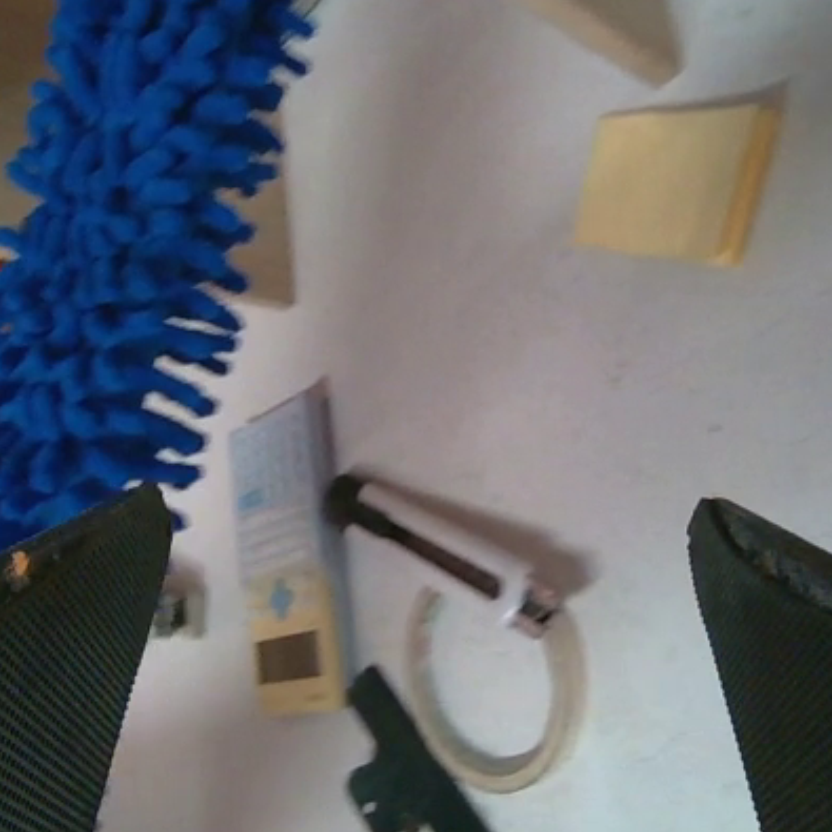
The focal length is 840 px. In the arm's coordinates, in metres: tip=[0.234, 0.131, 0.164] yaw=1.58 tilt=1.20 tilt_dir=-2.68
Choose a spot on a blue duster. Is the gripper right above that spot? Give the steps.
Blue duster: pixel (175, 26)
Going straight down, the gripper lands at: (815, 516)
Error right in the image ≈ -0.096 m
Error up in the image ≈ 0.132 m
Image right, in the arm's axes = (cos(yaw), sin(yaw)) = (cos(1.58), sin(1.58)) = (-0.009, 1.000)
Image up, in the arm's axes = (-sin(yaw), cos(yaw)) = (-1.000, -0.009)
Move = error right × image right + error up × image up = -0.096 × (-0.009, 1.000) + 0.132 × (-1.000, -0.009) = (-0.131, -0.097) m
New position = tip + move = (0.234, 0.131) + (-0.131, -0.097) = (0.103, 0.034) m
Distance to move = √((-0.131)² + (-0.097)²) = 0.163 m
Lined up (within 0.02 m)? 0.163 ≥ 0.02, so no
